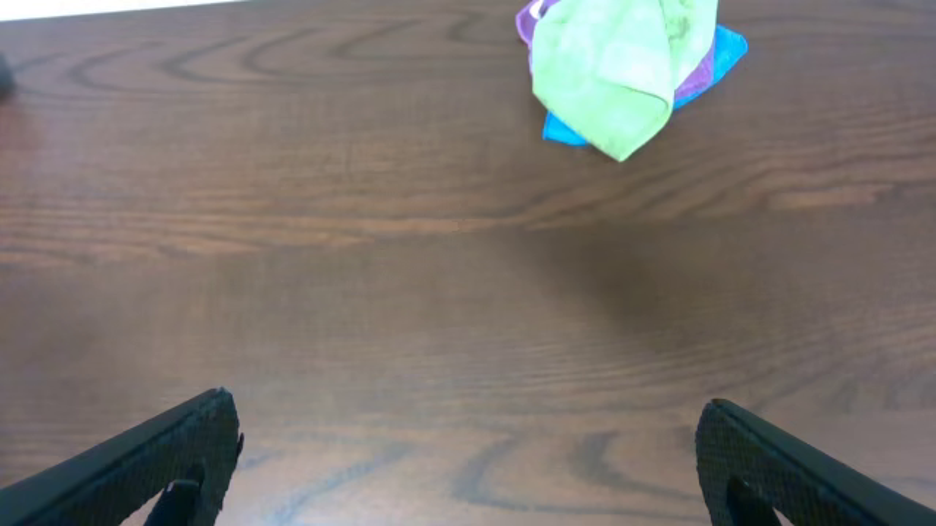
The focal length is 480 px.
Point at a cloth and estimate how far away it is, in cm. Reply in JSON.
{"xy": [619, 48], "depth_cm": 43.9}
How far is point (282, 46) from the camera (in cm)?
54.5
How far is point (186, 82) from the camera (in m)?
0.53
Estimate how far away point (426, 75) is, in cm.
51.5
